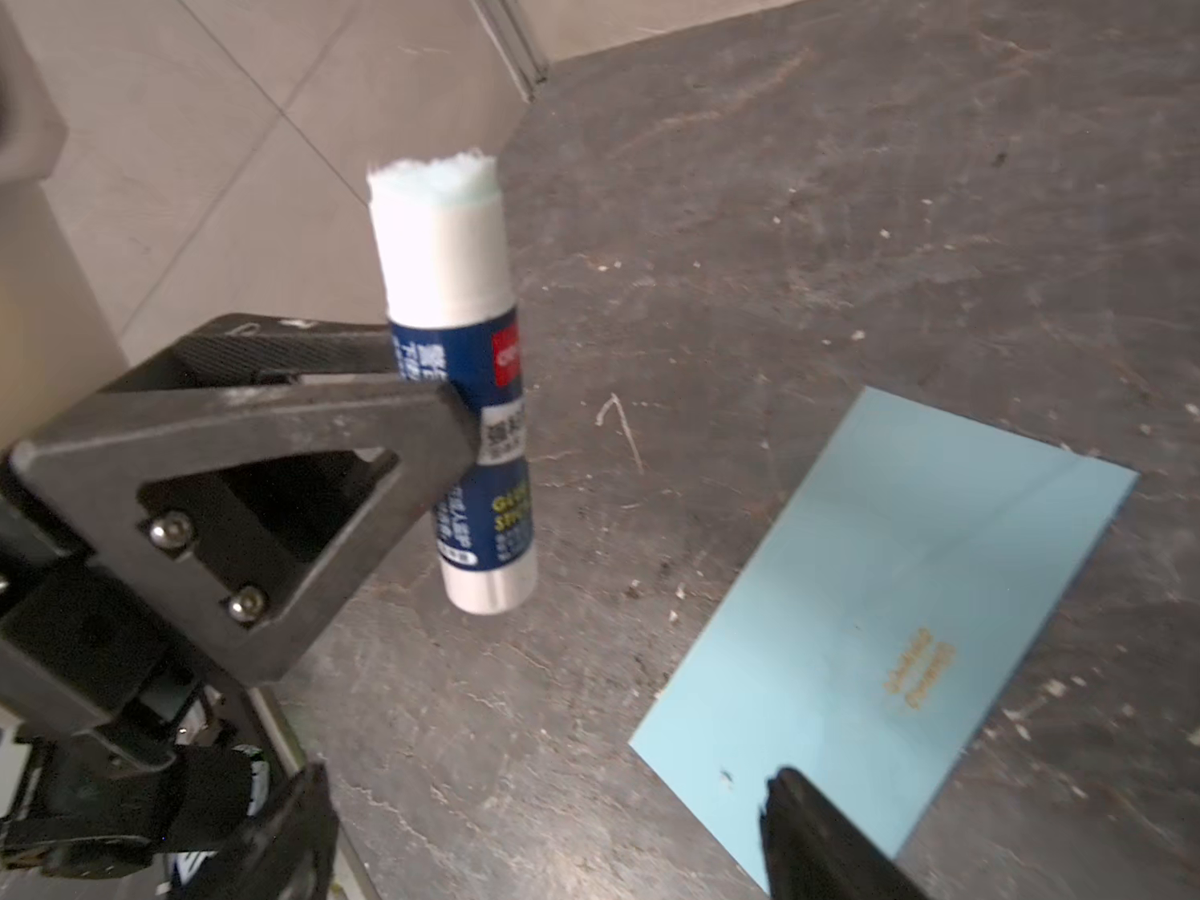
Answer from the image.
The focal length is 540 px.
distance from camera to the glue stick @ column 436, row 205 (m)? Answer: 0.09m.
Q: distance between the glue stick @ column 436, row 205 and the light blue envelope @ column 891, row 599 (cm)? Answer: 25cm.
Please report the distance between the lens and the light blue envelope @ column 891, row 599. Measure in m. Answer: 0.25m.
